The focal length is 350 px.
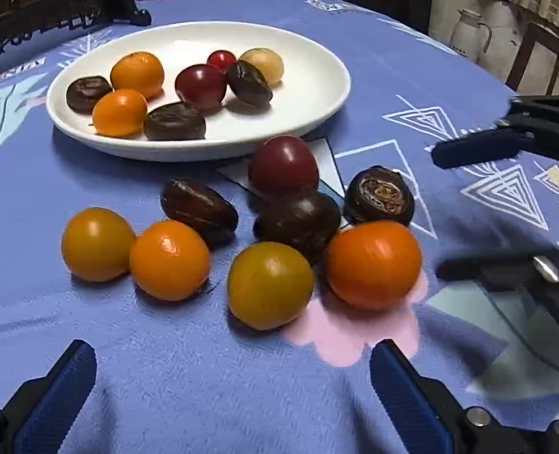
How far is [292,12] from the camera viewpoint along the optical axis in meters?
0.504

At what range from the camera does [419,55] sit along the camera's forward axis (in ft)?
1.381

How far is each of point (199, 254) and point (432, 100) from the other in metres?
0.310

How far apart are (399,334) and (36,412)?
15.0 centimetres

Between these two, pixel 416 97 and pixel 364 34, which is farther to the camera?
pixel 364 34

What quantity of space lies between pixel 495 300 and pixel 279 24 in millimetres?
459

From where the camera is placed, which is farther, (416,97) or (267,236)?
(416,97)

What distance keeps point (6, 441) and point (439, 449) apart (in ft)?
0.338

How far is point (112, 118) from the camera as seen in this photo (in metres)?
0.207

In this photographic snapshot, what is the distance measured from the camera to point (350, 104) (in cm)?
30.2

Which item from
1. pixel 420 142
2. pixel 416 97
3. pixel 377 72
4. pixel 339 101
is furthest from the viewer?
pixel 377 72

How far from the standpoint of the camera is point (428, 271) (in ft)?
0.599

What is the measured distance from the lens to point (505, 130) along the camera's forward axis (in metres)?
0.156

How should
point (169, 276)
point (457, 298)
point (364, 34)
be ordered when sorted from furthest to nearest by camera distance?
point (364, 34) > point (457, 298) > point (169, 276)

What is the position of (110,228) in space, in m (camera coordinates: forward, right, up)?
(0.145, -0.076, 0.000)

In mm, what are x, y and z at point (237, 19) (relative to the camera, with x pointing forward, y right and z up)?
(472, -54, 325)

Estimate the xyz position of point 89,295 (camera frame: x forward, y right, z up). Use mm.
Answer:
(152, -94, -33)

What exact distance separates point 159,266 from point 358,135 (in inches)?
7.55

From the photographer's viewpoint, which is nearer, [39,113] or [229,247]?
[229,247]

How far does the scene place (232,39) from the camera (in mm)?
348

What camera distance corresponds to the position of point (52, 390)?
72mm

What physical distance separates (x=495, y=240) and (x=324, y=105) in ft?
0.528

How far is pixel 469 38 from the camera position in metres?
1.149
